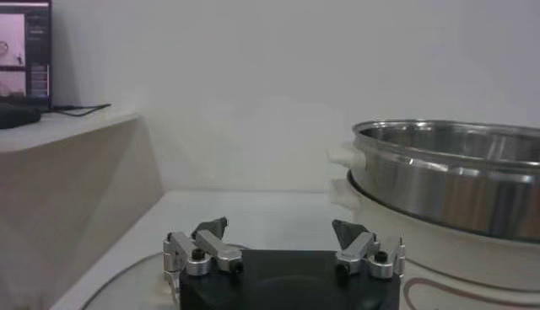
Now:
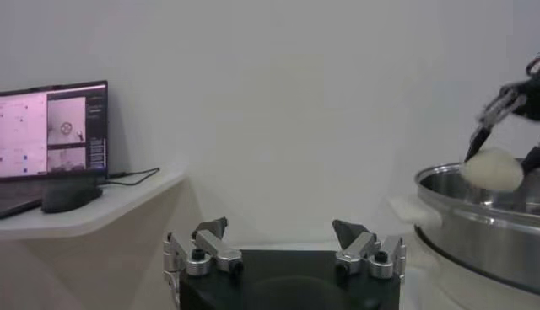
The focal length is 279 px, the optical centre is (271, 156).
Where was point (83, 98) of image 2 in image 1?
[21, 16]
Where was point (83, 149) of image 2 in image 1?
[22, 74]
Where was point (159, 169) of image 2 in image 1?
[109, 105]
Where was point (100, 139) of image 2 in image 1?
[43, 65]
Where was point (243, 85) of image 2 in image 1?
[204, 24]
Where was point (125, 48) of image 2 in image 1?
out of view
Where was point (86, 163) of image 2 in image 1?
[26, 89]
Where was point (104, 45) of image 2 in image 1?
out of view
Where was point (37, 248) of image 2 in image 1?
out of view
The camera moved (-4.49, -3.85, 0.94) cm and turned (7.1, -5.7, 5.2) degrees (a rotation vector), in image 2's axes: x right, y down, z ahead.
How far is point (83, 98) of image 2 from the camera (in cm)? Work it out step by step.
Match in image 1: (21, 16)
Lens distortion: small
Corrected for the turn = (21, 16) rotated by (-7.1, 5.7, -5.2) degrees = (68, 85)
Disparity in x = 68 − 83 = -15 px
Pixels from centre = 68 − 271 = -203 px
Depth = (focal length × move right − pixels from centre × move ahead) ÷ disparity = (279 × (-4.49) − (-203) × 0.94) ÷ (-15) = (-1252.71 − (-190.82)) ÷ (-15) = -1061.89 ÷ (-15) = 70.8 cm
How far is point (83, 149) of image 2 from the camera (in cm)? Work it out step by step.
Match in image 1: (22, 74)
Lens distortion: small
Corrected for the turn = (22, 74) rotated by (-7.1, 5.7, -5.2) degrees = (68, 134)
Disparity in x = 68 − 83 = -15 px
Pixels from centre = 68 − 271 = -203 px
Depth = (focal length × move right − pixels from centre × move ahead) ÷ disparity = (279 × (-4.49) − (-203) × 0.94) ÷ (-15) = (-1252.71 − (-190.82)) ÷ (-15) = -1061.89 ÷ (-15) = 70.8 cm
